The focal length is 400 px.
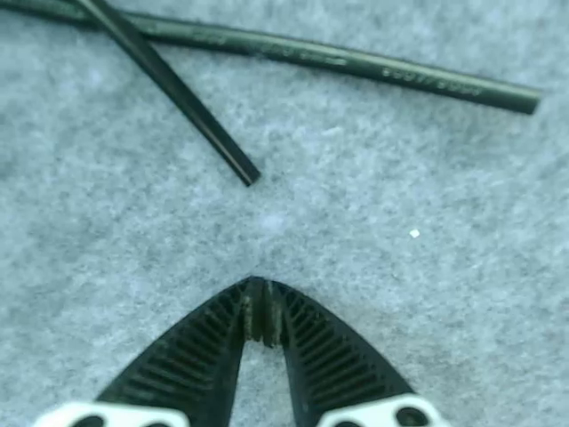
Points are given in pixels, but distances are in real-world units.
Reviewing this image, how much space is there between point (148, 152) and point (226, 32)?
0.113 feet

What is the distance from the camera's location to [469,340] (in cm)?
11.8

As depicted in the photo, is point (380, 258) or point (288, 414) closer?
point (380, 258)

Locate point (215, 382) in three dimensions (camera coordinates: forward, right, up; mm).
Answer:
(83, -16, -35)

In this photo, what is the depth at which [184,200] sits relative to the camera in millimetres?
104

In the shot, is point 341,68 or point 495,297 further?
point 495,297

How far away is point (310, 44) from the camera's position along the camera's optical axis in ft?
0.274

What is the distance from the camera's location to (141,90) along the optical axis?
92mm

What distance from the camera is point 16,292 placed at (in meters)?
0.117

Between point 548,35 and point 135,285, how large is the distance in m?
0.118

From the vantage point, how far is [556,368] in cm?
12.3

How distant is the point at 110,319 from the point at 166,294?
0.068 ft

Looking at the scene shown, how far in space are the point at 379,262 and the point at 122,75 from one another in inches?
3.05

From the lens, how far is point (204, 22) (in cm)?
8.5

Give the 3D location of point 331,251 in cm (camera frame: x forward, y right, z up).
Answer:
(10.8, 1.0, -1.0)

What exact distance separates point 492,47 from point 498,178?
0.030 metres

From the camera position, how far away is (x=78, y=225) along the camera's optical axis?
10.7 cm

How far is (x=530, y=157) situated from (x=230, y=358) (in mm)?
84

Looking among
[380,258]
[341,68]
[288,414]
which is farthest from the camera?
[288,414]

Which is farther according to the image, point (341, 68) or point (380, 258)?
point (380, 258)

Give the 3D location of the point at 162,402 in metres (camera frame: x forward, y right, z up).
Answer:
(0.078, -0.026, -0.036)

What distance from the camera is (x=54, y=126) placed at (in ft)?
0.312

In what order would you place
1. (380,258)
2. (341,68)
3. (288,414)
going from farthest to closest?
(288,414)
(380,258)
(341,68)
